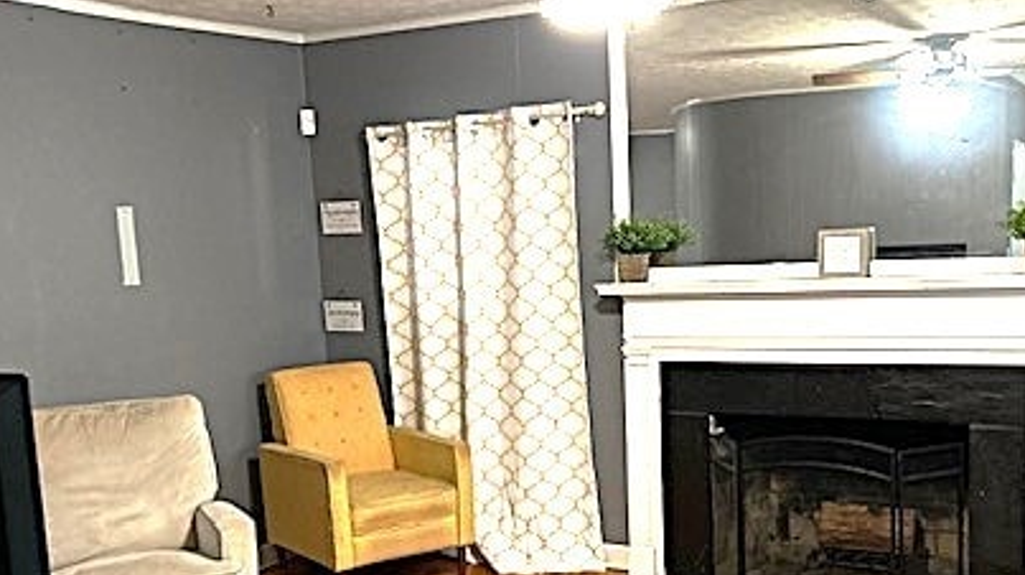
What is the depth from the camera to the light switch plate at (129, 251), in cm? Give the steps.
Opposite edges: (124, 205), (132, 287)
Real size across the line of sight ≈ 33.8 cm
Apparent size = √((132 − 124)² + (287 − 205)²) = 82 px
Focal length ≈ 1230 px
Distance from the camera = focal length × real size ÷ apparent size = 1230 × 33.8 ÷ 82 = 507.0 cm
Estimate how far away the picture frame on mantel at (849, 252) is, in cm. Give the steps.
Opposite edges: (817, 252), (874, 252)
Real size across the line of sight ≈ 21.3 cm
Apparent size = 874 − 817 = 57 px
Distance from the camera = focal length × real size ÷ apparent size = 1230 × 21.3 ÷ 57 = 459.6 cm
